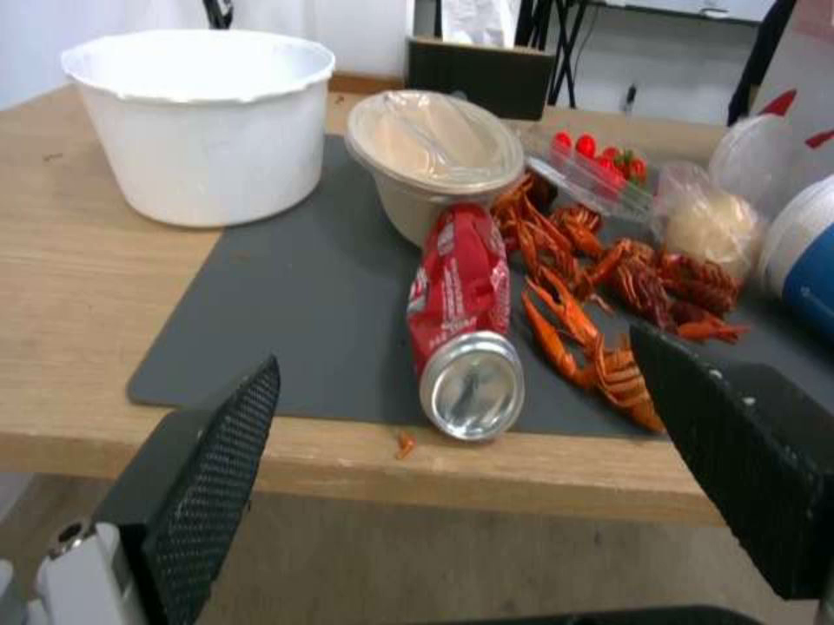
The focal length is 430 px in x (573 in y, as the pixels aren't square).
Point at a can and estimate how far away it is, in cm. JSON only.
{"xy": [467, 365], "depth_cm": 20.6}
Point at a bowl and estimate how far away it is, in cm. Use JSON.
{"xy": [207, 118], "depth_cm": 31.4}
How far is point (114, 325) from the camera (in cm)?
28.0
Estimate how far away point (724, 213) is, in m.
0.349
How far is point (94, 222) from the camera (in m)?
0.364
